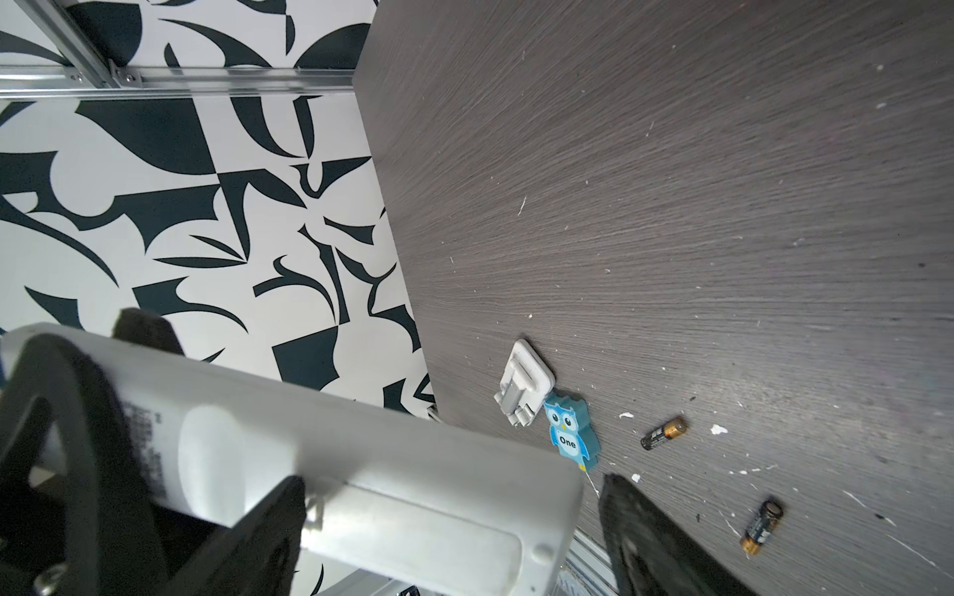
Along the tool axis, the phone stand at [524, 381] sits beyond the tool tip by 0.25 m.
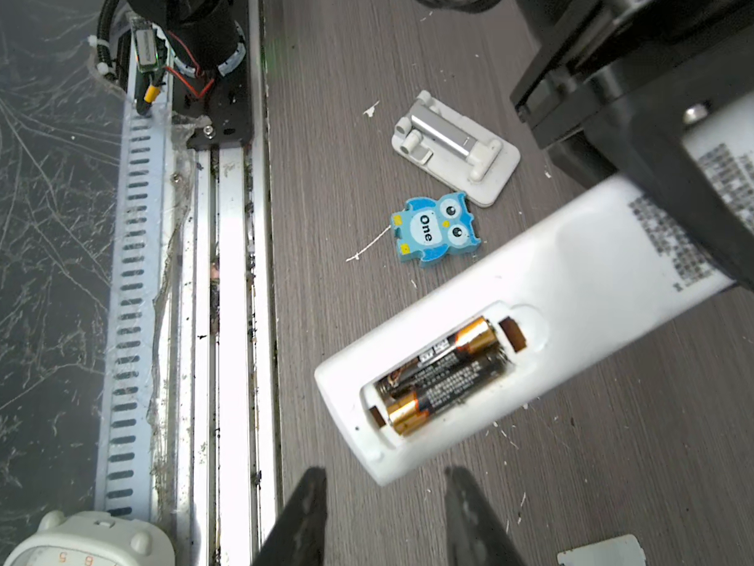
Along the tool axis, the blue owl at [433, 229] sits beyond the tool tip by 0.26 m.
